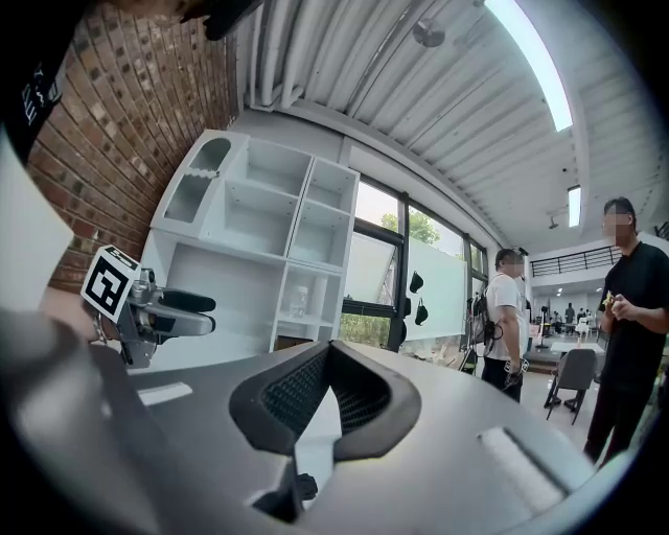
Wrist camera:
Question: How far into the scene is the surface at [396, 168], counting from the camera? [m]
Answer: around 1.51 m

Question: Which is farther from the spot the photo was taken from, the surface at [444, 169] or the surface at [204, 229]?
Answer: the surface at [444, 169]

Question: The surface at [452, 294]: less than 1 m from camera?
Answer: no

Question: Could you estimate how far the surface at [441, 254] is from the camera? [m]
Answer: around 2.06 m

Question: What's the camera's distance to the surface at [445, 332]? [m]
Answer: around 1.92 m

Question: Less than 1 m between the lens and the surface at [427, 265]?
Answer: no

Question: Measure how far the surface at [396, 168] and the surface at [204, 229] are from each other. [m]
Answer: around 1.82 m

